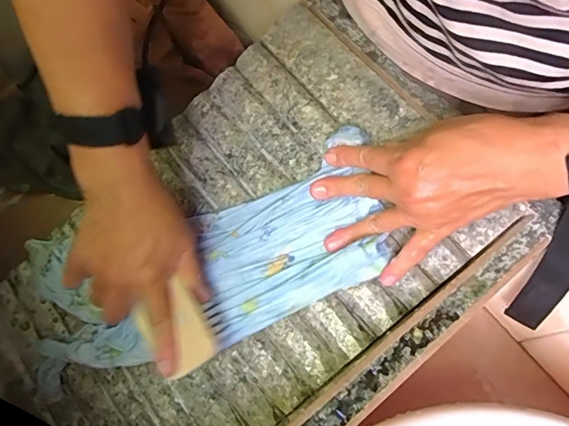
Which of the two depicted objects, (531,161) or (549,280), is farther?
(549,280)

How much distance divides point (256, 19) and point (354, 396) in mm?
487

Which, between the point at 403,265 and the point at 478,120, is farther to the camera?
the point at 403,265

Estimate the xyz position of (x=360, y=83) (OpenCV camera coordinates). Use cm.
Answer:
(7.3, -12.4, 43.2)

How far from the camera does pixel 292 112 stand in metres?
0.445

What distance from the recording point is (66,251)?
0.463 metres

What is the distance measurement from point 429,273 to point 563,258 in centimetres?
11.2

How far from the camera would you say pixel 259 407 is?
1.333 feet

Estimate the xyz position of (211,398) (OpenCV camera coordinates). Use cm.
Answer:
(-6.8, 17.2, 41.8)

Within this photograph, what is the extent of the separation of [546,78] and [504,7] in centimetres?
6.1

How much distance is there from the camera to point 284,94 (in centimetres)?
44.9

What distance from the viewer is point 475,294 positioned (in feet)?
1.198

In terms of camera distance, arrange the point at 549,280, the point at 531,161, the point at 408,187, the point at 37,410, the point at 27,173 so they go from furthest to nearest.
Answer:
the point at 27,173, the point at 37,410, the point at 549,280, the point at 408,187, the point at 531,161

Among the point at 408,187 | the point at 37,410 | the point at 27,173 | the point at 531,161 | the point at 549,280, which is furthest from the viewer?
the point at 27,173

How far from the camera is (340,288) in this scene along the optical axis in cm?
40.3

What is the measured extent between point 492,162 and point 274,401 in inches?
10.73

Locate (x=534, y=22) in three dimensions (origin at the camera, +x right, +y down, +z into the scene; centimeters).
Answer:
(16.1, -12.2, 29.0)

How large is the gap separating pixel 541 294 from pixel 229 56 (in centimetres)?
43.4

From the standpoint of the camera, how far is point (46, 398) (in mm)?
444

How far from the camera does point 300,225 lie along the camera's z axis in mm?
419

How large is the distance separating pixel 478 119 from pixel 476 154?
0.082 ft

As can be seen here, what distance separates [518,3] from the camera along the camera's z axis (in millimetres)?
286
